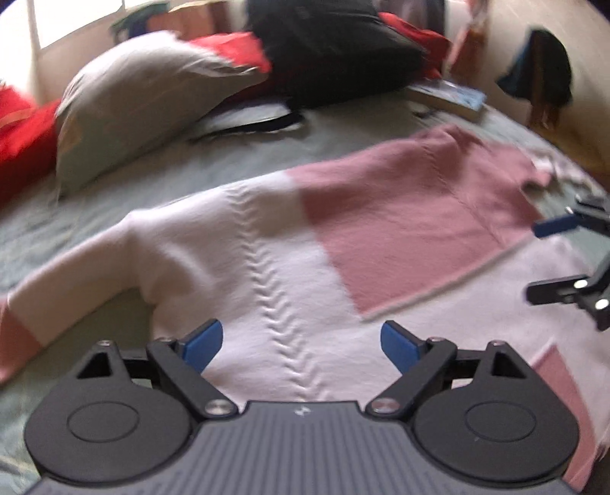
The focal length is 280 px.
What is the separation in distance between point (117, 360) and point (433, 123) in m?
0.561

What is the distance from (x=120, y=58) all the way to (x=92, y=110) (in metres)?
0.178

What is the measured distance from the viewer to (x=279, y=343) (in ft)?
0.592

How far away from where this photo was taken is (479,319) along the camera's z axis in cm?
18.2

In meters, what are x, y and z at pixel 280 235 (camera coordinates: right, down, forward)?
(-0.019, -0.019, 0.243)

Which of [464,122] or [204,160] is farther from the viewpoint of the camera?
[464,122]

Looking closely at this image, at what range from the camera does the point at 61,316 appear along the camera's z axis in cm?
18.5

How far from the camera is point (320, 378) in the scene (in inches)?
6.45

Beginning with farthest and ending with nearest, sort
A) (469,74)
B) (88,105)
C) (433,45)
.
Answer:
(469,74) > (433,45) > (88,105)

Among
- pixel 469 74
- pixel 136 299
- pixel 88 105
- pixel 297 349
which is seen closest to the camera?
pixel 297 349

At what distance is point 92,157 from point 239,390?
0.481m

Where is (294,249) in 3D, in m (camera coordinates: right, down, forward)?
(-0.007, -0.006, 0.234)

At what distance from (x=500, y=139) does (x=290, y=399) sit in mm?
589

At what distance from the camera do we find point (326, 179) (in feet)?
0.886

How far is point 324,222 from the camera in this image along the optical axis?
0.255 meters

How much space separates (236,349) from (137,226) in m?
0.127

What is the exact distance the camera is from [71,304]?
0.620ft

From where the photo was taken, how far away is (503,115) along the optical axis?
56.7 cm

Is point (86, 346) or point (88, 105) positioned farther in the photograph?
point (88, 105)

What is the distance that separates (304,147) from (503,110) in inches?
68.80

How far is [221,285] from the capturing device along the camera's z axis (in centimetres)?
21.0

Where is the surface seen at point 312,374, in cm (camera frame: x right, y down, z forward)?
(0.6, 7.3, 16.6)

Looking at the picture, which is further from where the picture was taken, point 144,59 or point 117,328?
point 144,59
